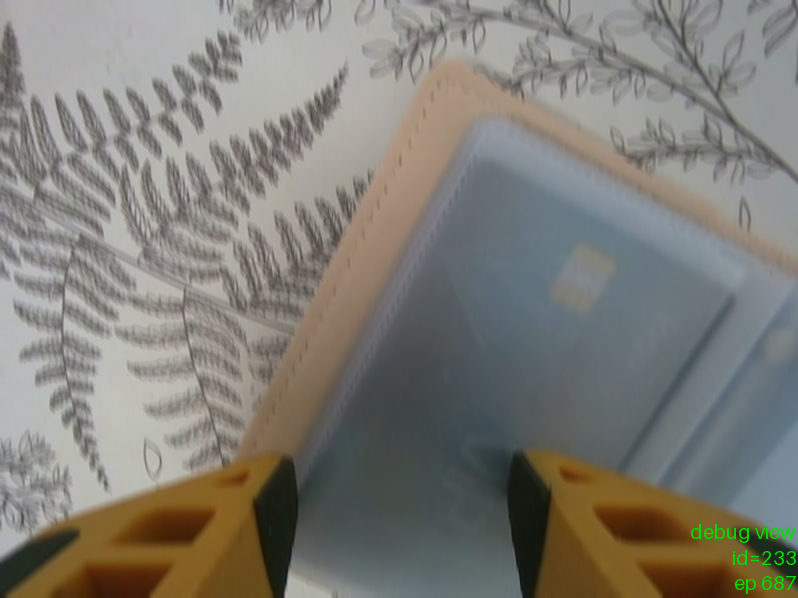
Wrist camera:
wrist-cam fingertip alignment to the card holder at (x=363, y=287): 0.8 cm to the left, 3.0 cm up
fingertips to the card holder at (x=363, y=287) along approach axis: 2.1 cm
